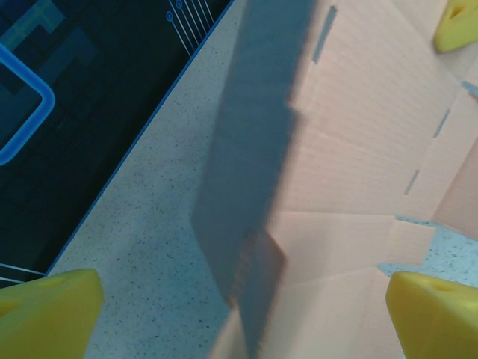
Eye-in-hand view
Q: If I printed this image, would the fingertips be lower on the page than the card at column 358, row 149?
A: Yes.
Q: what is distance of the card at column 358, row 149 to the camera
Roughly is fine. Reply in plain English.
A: It's 14 cm away.
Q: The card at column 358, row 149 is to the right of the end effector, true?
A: Yes.
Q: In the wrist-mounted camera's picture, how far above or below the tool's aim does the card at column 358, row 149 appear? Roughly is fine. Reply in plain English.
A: That's 2 cm up, gripper frame.
